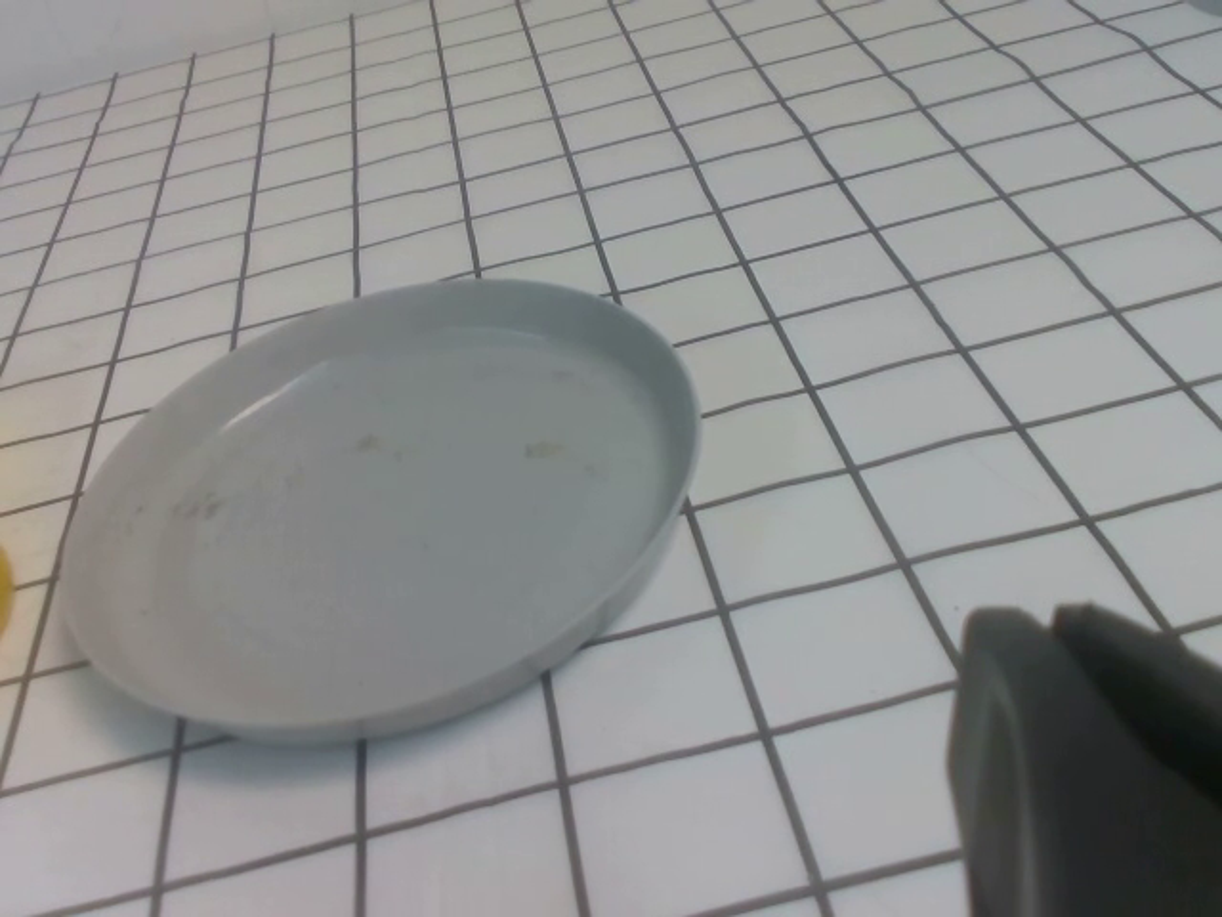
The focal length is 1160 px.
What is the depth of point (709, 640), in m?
0.298
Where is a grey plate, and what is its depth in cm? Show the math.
Position in the image: (392, 507)
Endpoints: (77, 638), (692, 392)
Size in pixels = sqrt((692 - 77)^2 + (638 - 392)^2) = 662 px
Real size ≈ 18.8 cm
Depth = focal length * real size / size in pixels = 1160 * 18.8 / 662 = 32.9 cm
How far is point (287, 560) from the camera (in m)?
0.346
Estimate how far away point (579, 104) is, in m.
0.549
